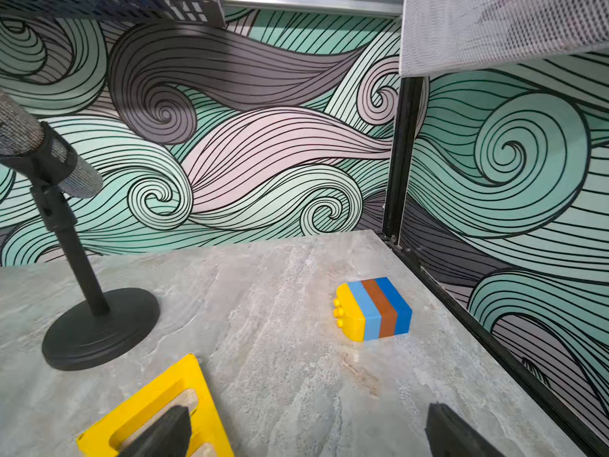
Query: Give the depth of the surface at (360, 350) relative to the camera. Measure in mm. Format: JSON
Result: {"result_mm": 254}
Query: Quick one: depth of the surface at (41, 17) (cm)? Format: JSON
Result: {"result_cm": 34.3}
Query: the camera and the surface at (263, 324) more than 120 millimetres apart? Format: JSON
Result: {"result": true}
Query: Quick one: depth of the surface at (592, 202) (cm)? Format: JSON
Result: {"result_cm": 22.4}
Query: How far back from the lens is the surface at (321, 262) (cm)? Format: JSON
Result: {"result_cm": 36.6}
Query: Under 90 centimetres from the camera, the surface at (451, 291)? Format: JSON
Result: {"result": true}
